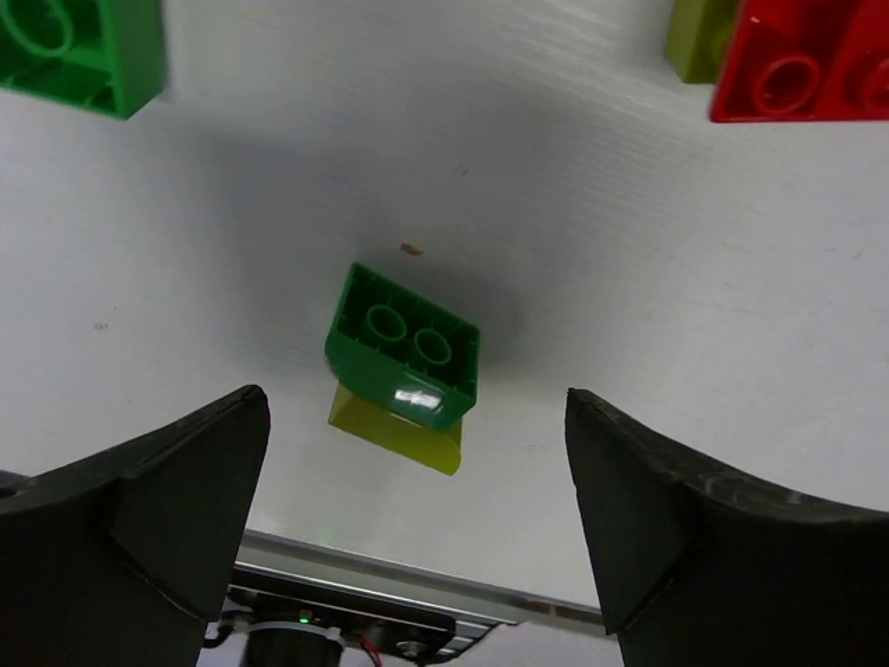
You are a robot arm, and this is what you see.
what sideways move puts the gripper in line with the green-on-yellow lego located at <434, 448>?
5mm right.
